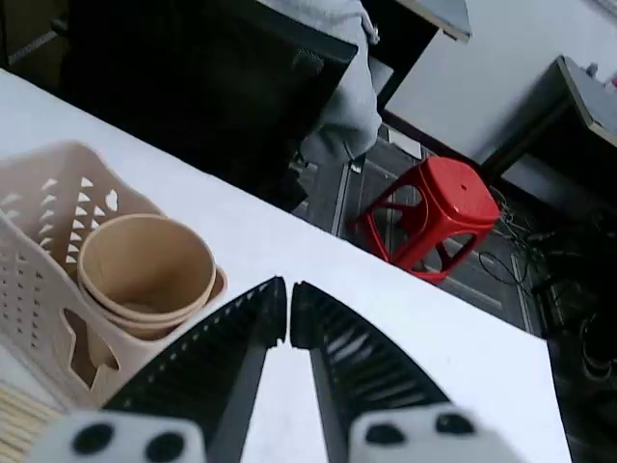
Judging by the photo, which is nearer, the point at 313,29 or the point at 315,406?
the point at 315,406

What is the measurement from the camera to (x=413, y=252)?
1.45m

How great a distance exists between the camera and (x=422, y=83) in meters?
2.01

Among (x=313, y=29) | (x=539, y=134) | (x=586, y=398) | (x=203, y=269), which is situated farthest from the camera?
(x=539, y=134)

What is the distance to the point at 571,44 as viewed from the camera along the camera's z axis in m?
1.76

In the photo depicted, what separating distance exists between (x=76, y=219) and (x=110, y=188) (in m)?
0.06

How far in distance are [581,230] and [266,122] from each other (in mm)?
1704

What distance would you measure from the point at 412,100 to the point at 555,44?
1.992 feet

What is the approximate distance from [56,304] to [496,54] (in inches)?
79.19

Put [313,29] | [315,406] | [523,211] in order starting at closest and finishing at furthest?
1. [315,406]
2. [313,29]
3. [523,211]

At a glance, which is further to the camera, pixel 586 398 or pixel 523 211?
pixel 523 211

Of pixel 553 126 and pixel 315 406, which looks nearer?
pixel 315 406

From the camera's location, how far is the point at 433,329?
1.800ft

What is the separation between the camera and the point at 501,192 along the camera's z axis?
2259 mm

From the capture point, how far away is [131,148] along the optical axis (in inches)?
20.40

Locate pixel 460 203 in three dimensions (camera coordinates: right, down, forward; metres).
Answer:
(0.484, -0.067, 1.352)

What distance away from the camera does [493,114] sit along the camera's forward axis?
202.7 centimetres

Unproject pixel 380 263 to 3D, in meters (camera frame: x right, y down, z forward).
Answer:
(0.102, 0.051, 0.579)

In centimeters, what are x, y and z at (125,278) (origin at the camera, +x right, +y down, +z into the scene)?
(-11.9, 3.6, 29.5)

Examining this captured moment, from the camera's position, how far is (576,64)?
179.6cm

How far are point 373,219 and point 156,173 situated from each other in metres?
1.26

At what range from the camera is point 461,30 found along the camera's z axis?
4.518 ft

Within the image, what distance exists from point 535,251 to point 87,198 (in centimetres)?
217.8
